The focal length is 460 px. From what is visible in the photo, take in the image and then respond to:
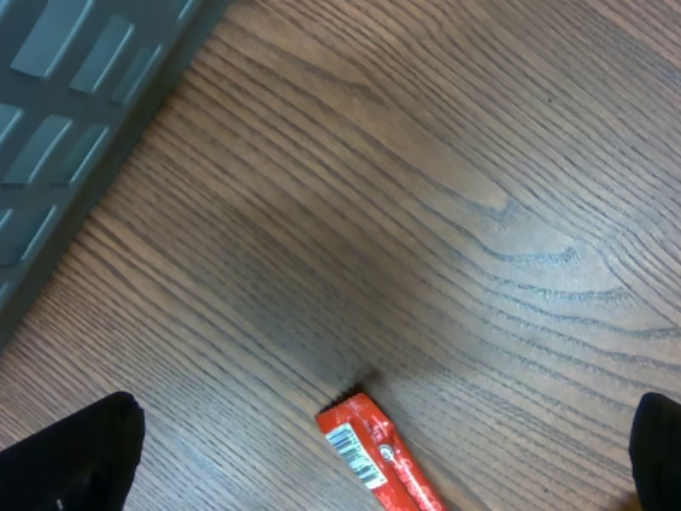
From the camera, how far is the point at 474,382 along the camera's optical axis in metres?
0.220

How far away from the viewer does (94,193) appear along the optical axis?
8.74 inches

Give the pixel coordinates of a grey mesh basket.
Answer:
(10, 128)

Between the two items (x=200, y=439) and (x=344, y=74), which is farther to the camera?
(x=200, y=439)

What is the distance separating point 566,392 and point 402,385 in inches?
3.16

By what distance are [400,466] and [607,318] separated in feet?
0.400

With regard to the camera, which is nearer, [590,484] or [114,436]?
[114,436]

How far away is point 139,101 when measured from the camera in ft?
0.662

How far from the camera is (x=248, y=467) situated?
23.7 centimetres

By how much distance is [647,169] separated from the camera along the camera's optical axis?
7.93 inches

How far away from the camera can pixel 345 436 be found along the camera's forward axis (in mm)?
218

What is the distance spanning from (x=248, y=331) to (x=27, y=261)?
9.8 cm

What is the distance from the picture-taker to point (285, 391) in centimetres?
23.1

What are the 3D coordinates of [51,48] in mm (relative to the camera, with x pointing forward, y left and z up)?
(139, 82, 59)

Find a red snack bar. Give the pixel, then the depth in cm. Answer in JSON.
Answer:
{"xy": [379, 457], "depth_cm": 21.8}

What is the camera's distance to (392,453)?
0.714 feet

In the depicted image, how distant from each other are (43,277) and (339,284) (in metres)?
0.143

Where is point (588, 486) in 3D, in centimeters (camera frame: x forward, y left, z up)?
(21.7, -12.3, -11.5)

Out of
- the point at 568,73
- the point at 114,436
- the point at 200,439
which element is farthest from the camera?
the point at 200,439
